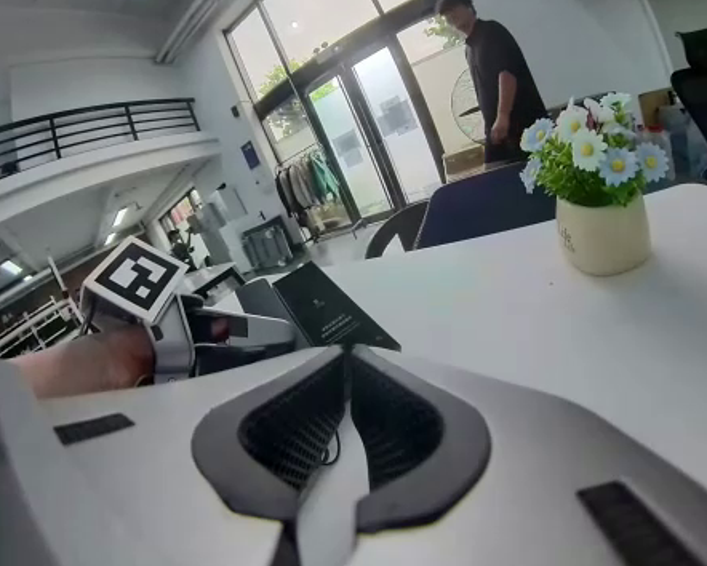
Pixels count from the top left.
**How far back from the lens is the point at column 322, row 146?
[A] 2.24 metres
[B] 3.20 metres
[C] 1.56 metres
[D] 1.09 metres**
B

**Please report the distance between the lens and the point at column 154, row 114.
[A] 5.64 metres
[B] 2.86 metres**
B

**Let me know the depth of the point at column 407, row 45.
[A] 4.05 metres
[B] 2.10 metres
[C] 1.09 metres
[D] 7.81 metres**
B

**Taking the point at column 432, row 138 as the closer one, how much farther is the point at column 282, row 125?
[A] 0.64 metres
[B] 0.41 metres**
A

**Can you tell how far the point at column 280, row 253 is from the camera?
[A] 16.26 metres
[B] 1.85 metres
[C] 3.82 metres
[D] 7.89 metres**
C

**How much is the distance from the point at column 322, row 146 to the point at column 555, row 146?
[A] 3.64 metres
[B] 1.93 metres**
A

**What's the depth to the point at column 555, row 146?
[A] 0.17 metres
[B] 0.33 metres**
A

